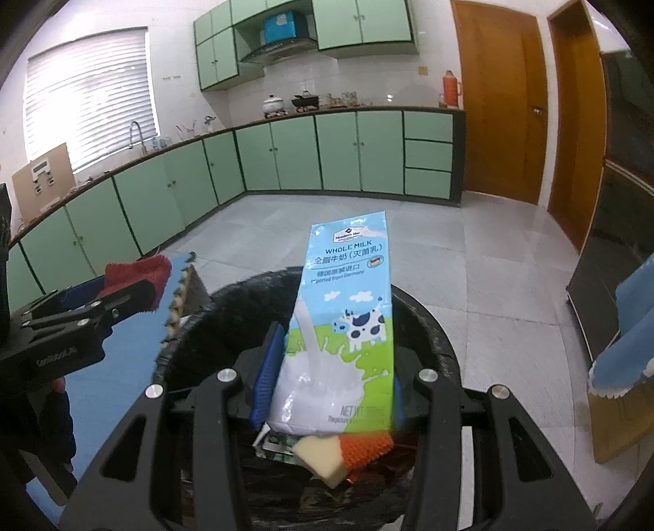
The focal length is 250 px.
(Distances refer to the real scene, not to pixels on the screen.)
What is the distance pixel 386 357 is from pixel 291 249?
1.406m

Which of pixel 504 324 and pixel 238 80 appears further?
pixel 238 80

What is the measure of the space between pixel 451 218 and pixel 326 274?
175.4cm

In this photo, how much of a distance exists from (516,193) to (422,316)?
2.470m

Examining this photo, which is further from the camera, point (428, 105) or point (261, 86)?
point (261, 86)

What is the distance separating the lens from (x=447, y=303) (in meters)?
0.963

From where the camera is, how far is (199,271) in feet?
4.503

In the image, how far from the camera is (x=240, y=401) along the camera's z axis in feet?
0.221

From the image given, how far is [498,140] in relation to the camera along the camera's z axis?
1.682 metres

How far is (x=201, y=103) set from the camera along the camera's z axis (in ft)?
6.987

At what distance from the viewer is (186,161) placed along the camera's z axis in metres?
1.741

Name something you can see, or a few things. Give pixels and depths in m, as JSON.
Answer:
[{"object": "carton", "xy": [339, 327], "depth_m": 0.099}]

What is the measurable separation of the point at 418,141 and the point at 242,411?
193.0cm

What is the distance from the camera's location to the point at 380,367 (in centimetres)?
8.3

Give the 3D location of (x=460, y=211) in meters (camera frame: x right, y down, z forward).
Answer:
(0.998, -0.421, 1.686)

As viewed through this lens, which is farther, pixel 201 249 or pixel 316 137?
pixel 316 137

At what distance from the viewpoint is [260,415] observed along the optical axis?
0.068m

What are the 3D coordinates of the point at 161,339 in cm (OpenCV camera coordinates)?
(-23.7, 10.3, 28.6)
